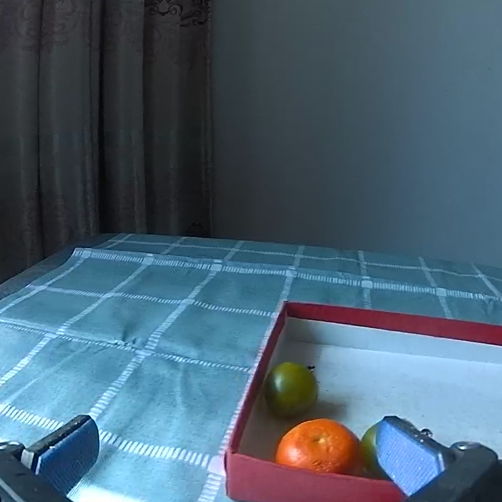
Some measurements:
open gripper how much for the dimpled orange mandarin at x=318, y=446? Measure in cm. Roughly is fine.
4 centimeters
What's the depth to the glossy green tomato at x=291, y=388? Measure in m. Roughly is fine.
0.26 meters
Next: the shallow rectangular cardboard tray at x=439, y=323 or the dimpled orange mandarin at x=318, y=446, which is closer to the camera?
The dimpled orange mandarin
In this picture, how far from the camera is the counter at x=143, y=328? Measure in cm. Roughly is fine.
38 centimeters
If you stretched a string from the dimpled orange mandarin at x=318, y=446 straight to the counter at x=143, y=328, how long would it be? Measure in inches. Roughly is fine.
9 inches
